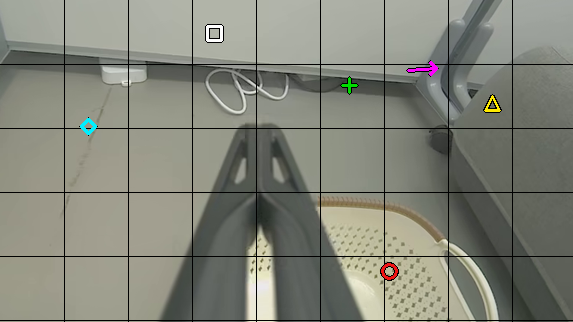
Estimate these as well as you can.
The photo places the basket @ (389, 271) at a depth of 55.6 centimetres.
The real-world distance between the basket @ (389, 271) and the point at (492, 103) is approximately 32.8 centimetres.
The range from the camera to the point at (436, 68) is 89.1 centimetres.
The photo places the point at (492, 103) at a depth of 62.2 centimetres.
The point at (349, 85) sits 95.6 centimetres from the camera.
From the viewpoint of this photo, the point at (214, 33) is 72.5 centimetres away.
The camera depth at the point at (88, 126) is 66.9 centimetres.
